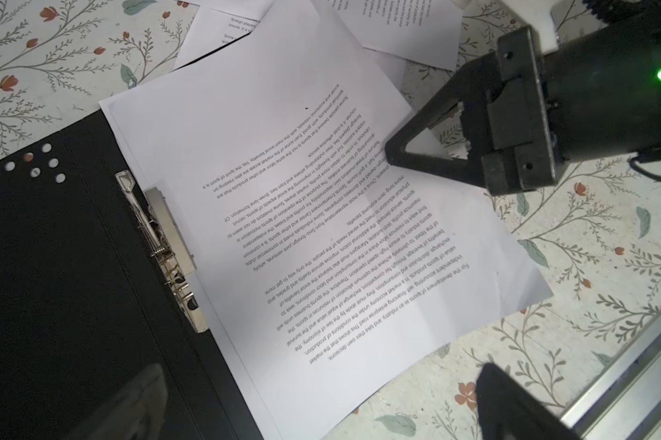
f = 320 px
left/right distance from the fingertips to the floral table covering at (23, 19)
My estimate is 0.276m left.

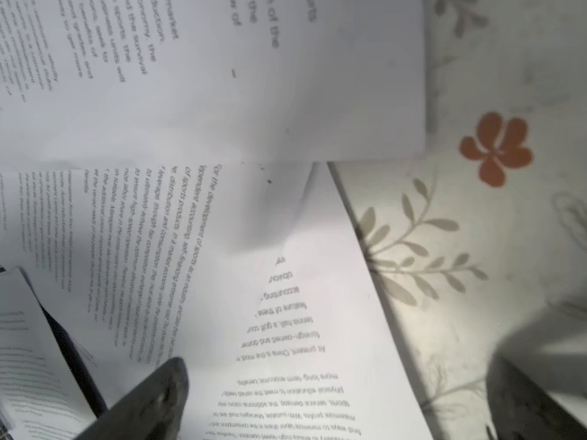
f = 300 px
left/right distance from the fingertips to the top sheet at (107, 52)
My estimate is 0.089m left.

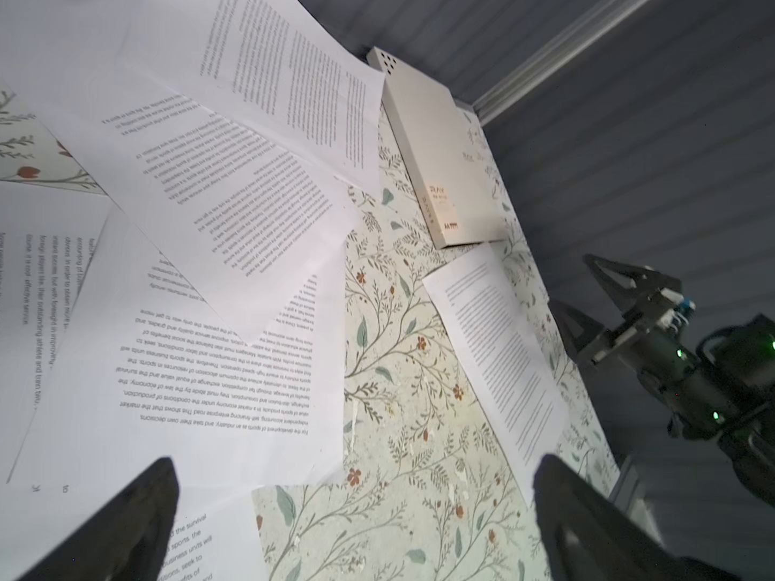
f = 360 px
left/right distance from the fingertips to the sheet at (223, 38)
My estimate is 0.135m left.

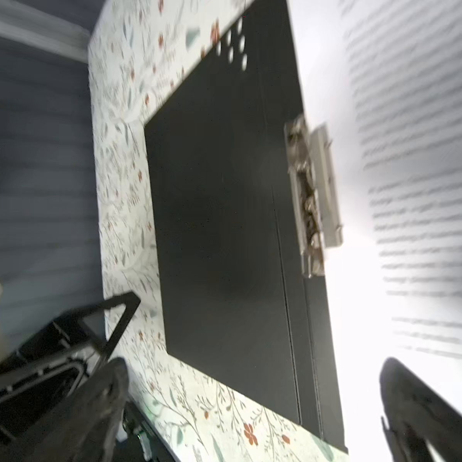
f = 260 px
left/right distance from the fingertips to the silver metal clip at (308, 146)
My estimate is 0.038m right.

